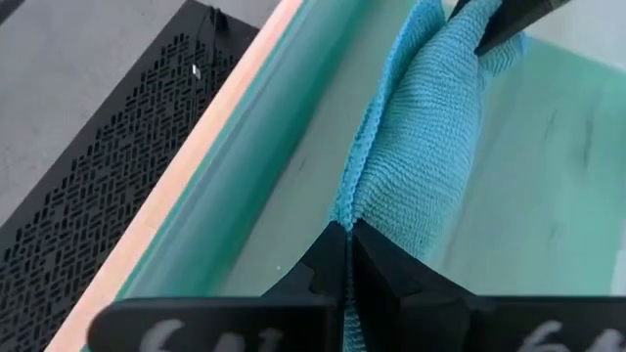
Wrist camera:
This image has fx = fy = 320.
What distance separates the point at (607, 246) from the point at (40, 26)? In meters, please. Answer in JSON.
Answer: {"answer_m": 1.634}
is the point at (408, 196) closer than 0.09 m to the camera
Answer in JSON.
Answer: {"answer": false}
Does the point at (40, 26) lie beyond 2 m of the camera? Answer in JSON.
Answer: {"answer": false}
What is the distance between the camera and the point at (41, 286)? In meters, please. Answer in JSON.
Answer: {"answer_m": 0.400}
